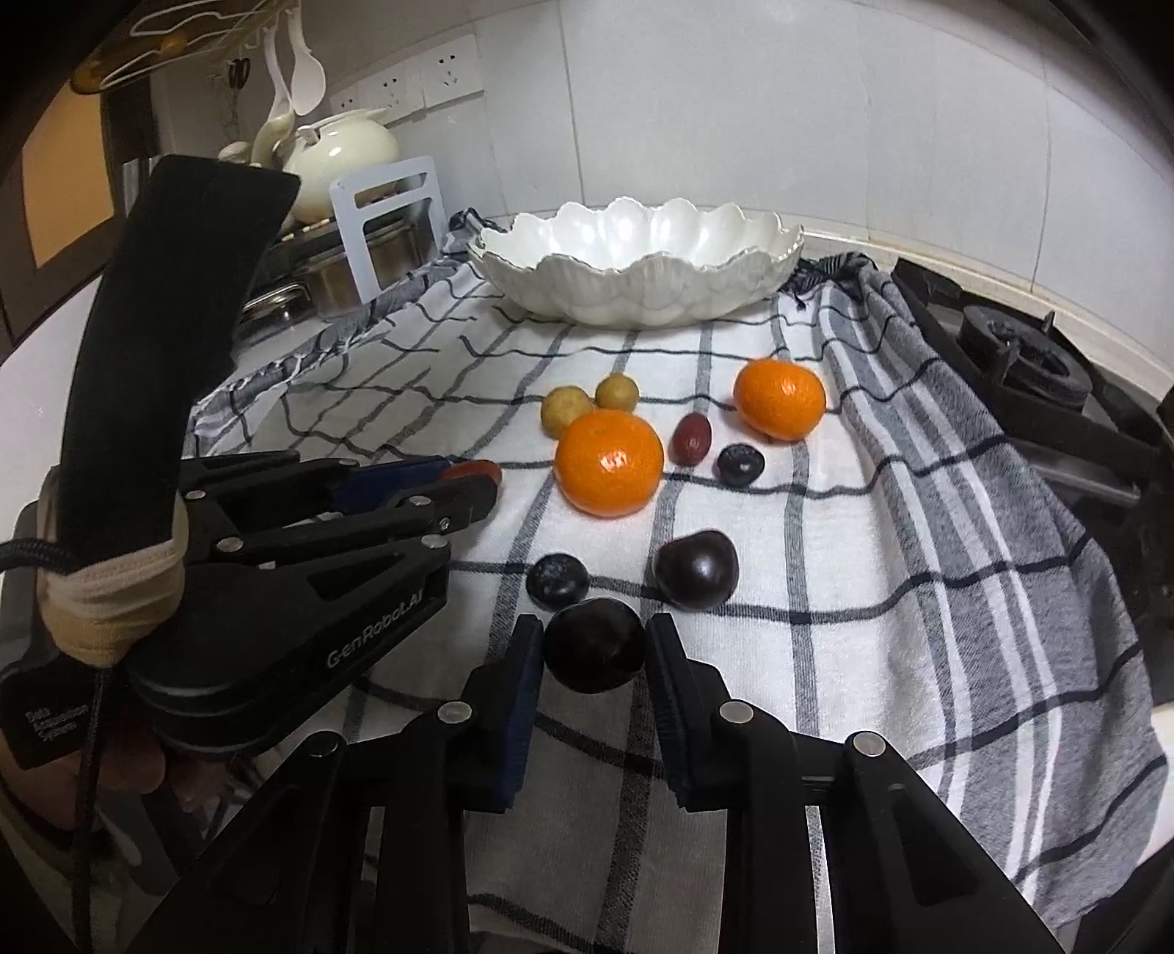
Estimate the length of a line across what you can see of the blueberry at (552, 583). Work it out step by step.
True size: about 2.2 cm
Edge pixels: (528, 594), (586, 568)
Apparent size = sqrt((586 - 528)^2 + (594 - 568)^2) = 64 px
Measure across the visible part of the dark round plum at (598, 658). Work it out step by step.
True size: about 2.5 cm
Edge pixels: (579, 603), (610, 690)
Apparent size = sqrt((610 - 579)^2 + (690 - 603)^2) = 92 px
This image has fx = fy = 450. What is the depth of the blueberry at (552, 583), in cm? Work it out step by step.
Depth = focal length * true size / apparent size = 450 * 2.2 / 64 = 15.5 cm
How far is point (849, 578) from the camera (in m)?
0.151
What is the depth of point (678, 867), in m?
0.092
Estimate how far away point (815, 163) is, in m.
0.341
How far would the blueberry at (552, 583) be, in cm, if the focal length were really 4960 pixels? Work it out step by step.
Depth = focal length * true size / apparent size = 4960 * 2.2 / 64 = 170.5 cm
